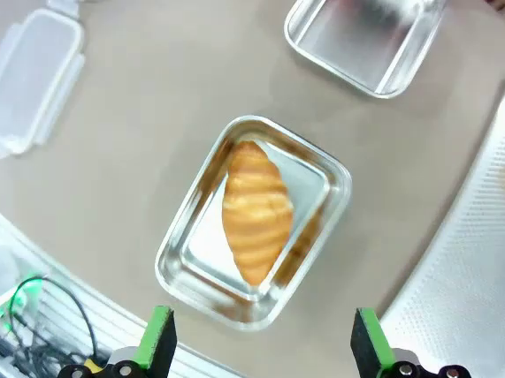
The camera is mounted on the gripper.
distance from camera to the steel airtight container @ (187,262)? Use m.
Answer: 0.342 m
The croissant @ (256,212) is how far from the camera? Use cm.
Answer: 29.2 cm
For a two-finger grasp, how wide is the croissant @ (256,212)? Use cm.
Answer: 6.8 cm
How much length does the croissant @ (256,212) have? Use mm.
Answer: 141 mm
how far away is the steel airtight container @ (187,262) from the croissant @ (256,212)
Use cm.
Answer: 10.7 cm
